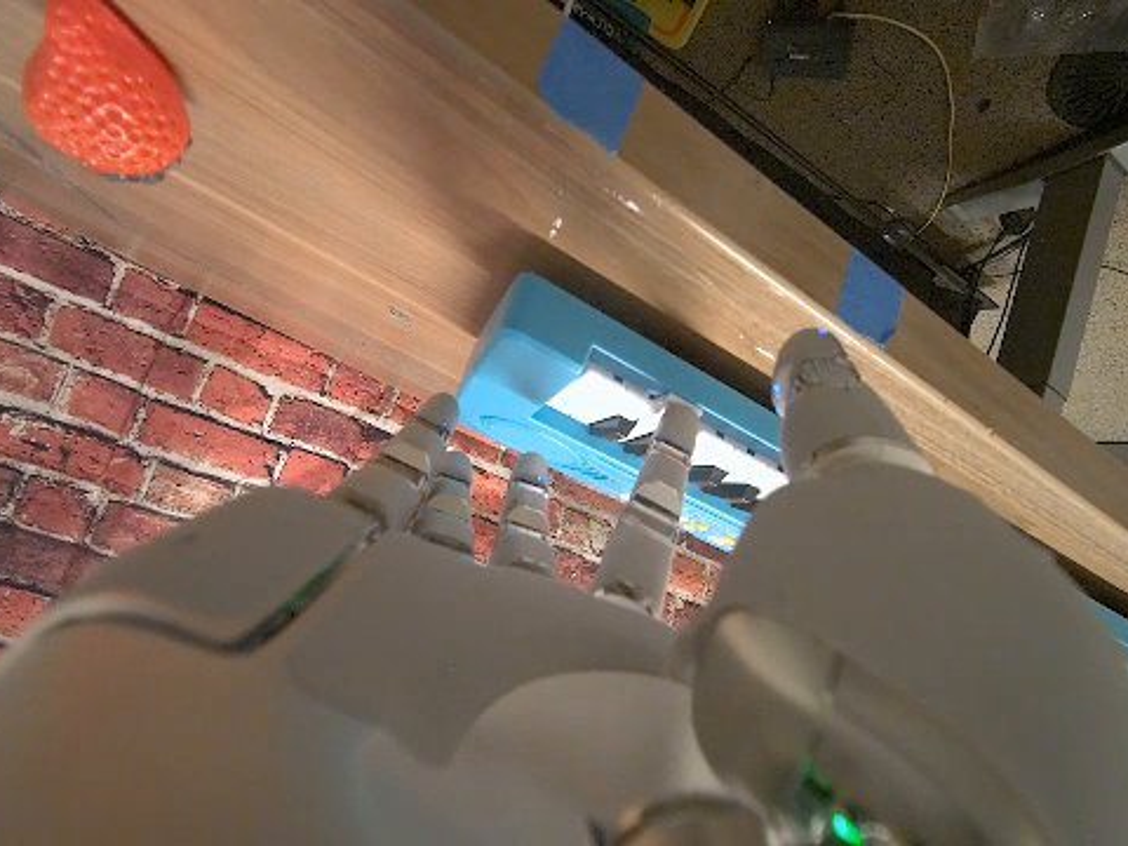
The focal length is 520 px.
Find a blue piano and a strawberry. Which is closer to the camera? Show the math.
Blue piano: at (593, 374), depth ≈ 18.5 cm
Strawberry: at (106, 95), depth ≈ 15.0 cm
Comparison: 15.0 < 18.5
Answer: strawberry
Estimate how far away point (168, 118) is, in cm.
16.3
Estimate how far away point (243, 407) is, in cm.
74.5
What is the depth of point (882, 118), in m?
1.117
